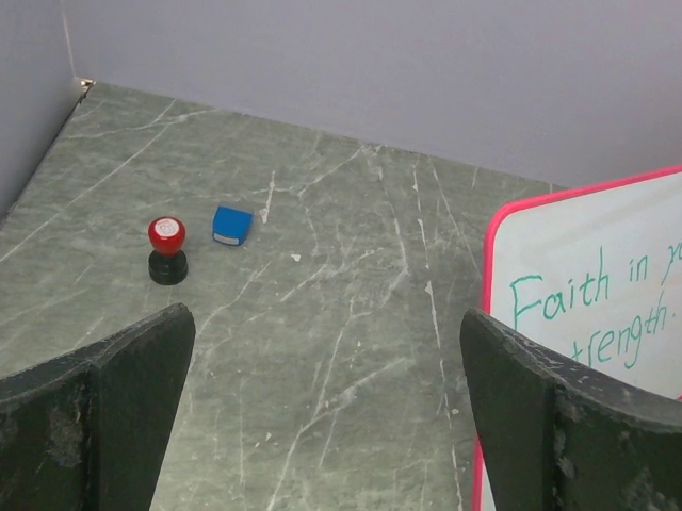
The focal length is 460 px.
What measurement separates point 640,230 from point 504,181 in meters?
0.40

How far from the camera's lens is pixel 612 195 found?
0.38 meters

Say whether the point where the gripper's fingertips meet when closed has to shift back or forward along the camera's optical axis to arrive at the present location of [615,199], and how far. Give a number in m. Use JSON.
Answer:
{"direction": "forward", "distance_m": 0.233}

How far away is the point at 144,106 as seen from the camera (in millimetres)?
677

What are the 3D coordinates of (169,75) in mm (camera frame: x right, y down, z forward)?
(-256, -270, 688)

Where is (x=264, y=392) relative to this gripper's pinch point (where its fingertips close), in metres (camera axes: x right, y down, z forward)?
(-0.072, 0.119, 0.312)

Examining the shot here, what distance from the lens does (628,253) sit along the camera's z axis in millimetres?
413

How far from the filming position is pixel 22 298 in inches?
18.15

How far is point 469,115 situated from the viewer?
2.400 ft

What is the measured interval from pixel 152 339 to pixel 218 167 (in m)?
0.55

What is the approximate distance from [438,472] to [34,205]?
0.53 metres

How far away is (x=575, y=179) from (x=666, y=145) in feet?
0.48

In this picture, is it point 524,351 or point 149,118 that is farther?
point 149,118

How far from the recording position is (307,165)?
68.9cm

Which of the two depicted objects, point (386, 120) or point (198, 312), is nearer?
point (198, 312)

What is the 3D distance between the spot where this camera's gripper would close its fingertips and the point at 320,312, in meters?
0.39

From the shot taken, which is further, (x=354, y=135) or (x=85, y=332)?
(x=354, y=135)

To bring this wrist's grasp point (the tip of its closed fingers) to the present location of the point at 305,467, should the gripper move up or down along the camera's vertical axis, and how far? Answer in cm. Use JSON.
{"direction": "down", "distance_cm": 18.0}

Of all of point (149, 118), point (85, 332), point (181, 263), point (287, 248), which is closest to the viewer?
point (85, 332)

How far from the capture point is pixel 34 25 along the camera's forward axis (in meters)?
0.56

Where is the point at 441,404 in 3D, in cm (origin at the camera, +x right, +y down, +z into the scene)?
(11.1, 16.4, 50.3)

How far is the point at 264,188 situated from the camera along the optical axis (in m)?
0.64

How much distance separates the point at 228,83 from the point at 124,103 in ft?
0.50

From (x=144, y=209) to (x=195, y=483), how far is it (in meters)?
0.33

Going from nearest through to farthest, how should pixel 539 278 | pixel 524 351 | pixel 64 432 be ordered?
pixel 64 432, pixel 524 351, pixel 539 278

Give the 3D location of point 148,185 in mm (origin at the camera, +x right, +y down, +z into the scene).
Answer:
(-245, -89, 587)

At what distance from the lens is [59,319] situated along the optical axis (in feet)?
1.50
